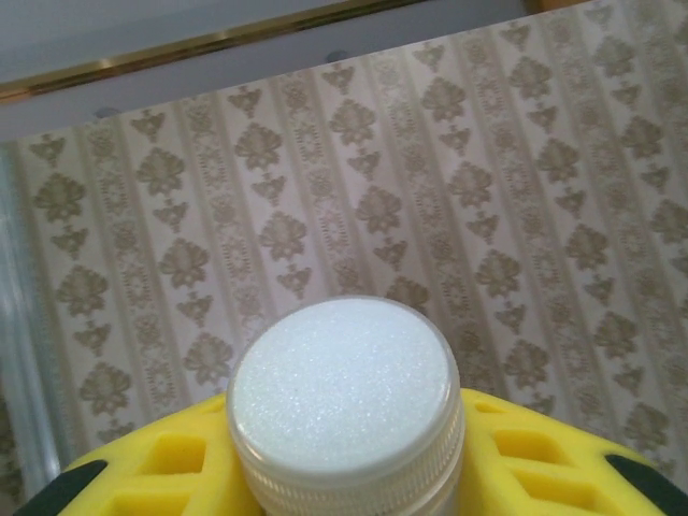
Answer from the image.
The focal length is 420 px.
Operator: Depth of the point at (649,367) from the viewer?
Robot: 60.2 cm
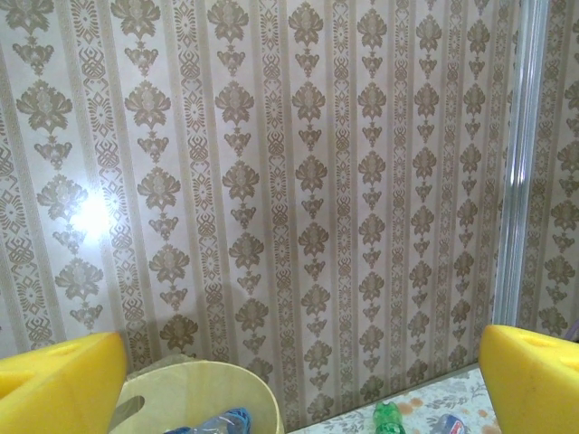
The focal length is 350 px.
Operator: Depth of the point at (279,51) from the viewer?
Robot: 62.2 cm
